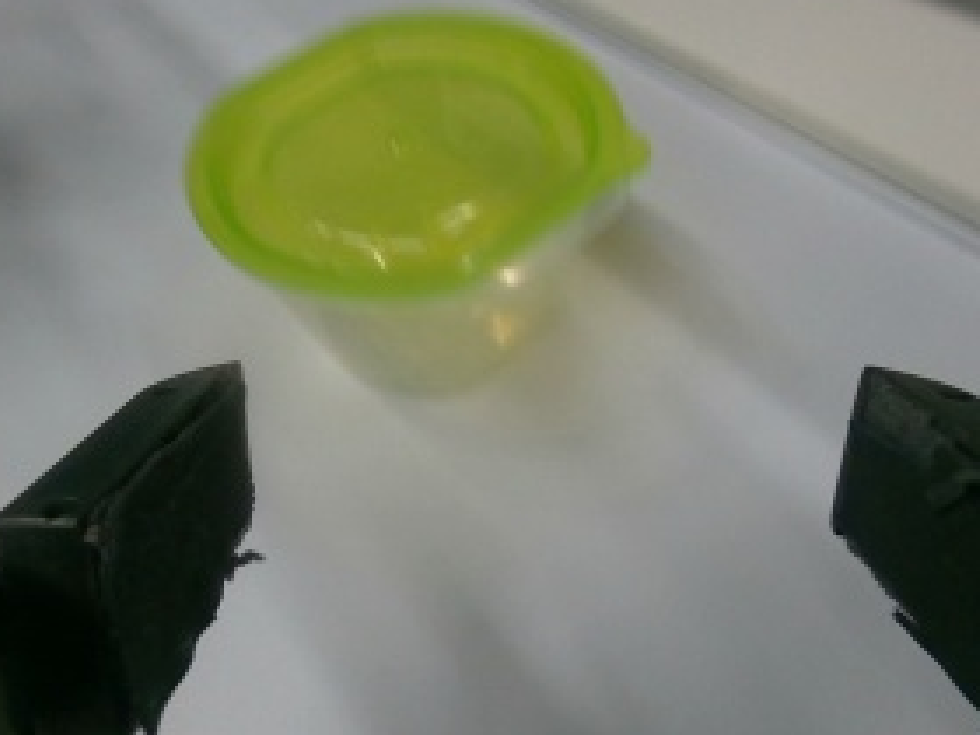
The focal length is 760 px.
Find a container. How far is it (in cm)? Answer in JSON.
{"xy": [414, 162], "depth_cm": 19.5}
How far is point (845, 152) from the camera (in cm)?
23.9
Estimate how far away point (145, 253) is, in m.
0.259
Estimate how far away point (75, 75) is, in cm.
32.9
